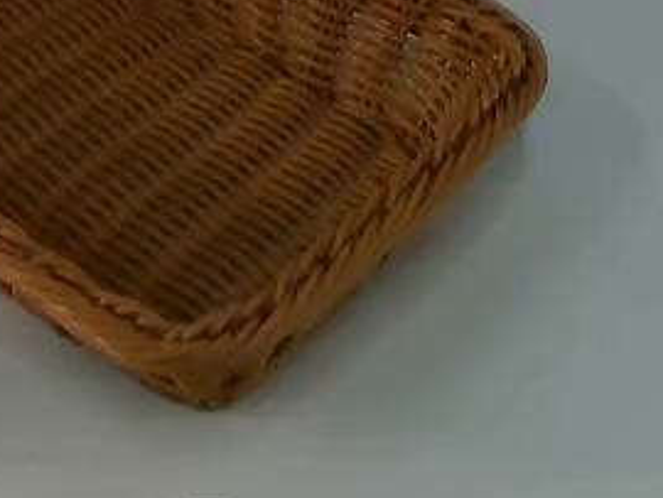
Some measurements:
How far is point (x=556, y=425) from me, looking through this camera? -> 462 millimetres.
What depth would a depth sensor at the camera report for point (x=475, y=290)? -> 498 millimetres.
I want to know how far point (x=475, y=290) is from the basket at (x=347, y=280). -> 82 millimetres.
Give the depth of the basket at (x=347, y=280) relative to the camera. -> 429 millimetres.
